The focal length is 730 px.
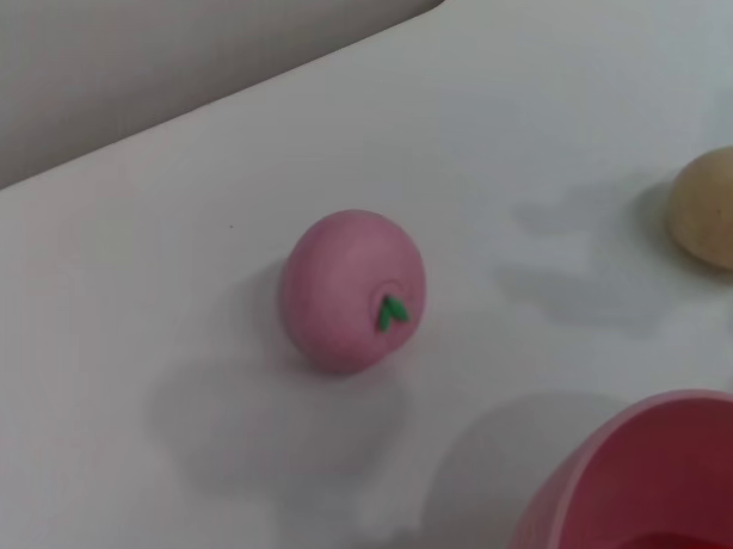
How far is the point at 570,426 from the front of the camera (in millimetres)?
306

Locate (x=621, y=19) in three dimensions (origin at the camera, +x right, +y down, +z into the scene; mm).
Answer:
(155, -155, 450)

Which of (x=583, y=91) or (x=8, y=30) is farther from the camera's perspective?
(x=583, y=91)

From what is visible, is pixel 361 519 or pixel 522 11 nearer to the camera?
pixel 361 519

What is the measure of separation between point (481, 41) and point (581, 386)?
0.220 m

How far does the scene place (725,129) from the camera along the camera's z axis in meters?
0.404

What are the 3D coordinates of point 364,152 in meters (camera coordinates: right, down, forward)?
(-0.001, -0.064, 0.381)

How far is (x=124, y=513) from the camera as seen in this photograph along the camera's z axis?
27.7 cm

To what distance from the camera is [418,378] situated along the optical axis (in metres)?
0.314

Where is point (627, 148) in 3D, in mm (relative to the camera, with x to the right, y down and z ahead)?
(138, -67, 392)

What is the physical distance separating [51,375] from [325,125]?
0.605ft

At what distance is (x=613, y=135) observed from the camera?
15.65 inches

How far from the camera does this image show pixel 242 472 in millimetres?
288

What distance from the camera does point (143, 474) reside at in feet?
0.935

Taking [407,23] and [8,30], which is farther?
[407,23]

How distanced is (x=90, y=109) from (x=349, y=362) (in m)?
0.200

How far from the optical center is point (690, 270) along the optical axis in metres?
0.352

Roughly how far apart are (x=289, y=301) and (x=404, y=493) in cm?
8.8

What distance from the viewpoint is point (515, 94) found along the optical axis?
0.410 m

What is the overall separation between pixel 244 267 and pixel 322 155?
0.079 m

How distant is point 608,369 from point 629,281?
1.96 inches
